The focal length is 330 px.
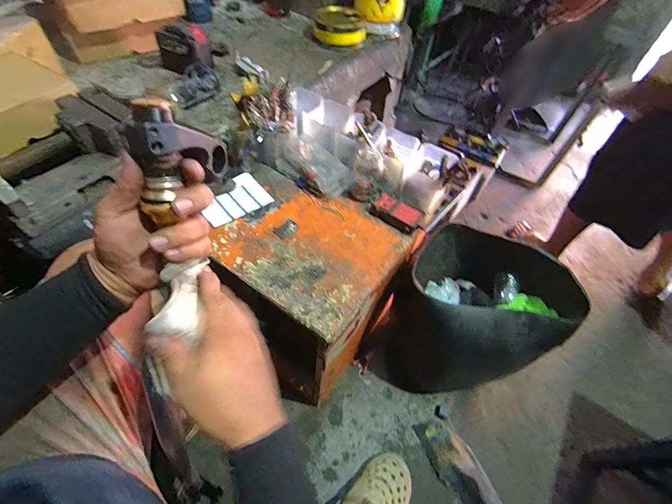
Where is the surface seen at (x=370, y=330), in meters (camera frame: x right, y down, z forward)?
(0.105, 0.242, 1.030)

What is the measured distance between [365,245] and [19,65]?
2.751 feet

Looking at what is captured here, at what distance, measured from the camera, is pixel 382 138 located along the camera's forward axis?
765mm

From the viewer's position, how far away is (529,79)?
151.4 cm

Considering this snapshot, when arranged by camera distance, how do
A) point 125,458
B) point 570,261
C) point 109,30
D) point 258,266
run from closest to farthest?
point 125,458
point 258,266
point 109,30
point 570,261

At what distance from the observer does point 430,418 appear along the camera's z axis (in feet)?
3.052

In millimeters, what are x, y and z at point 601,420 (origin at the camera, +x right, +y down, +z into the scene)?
(727, 461, 917)

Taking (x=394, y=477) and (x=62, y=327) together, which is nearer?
(x=62, y=327)

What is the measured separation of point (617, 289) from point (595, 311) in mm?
191

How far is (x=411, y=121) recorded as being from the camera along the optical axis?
185.1 centimetres

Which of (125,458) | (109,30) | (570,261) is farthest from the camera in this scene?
(570,261)

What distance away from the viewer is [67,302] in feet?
1.153

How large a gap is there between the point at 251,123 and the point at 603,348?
1.291m

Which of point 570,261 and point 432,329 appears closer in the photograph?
point 432,329

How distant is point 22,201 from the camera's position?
0.523 metres

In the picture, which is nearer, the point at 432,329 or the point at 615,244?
the point at 432,329

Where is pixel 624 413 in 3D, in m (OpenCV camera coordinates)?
(0.865, 0.484, 1.002)

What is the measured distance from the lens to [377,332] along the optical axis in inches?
40.03

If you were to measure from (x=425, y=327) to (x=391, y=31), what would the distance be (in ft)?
3.184

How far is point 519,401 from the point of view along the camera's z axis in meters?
0.945

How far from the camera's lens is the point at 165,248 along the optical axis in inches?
12.32

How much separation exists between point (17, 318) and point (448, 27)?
7.482 feet

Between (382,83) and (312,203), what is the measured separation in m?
0.850
